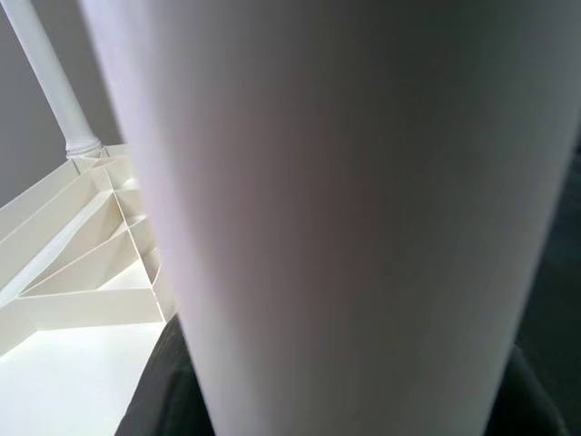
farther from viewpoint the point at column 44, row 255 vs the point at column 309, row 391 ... the point at column 44, row 255
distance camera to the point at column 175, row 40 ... 45 mm
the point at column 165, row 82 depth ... 47 mm
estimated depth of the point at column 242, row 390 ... 64 mm
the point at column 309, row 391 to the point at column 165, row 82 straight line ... 52 mm
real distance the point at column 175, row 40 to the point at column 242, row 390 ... 56 mm
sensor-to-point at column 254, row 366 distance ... 61 mm
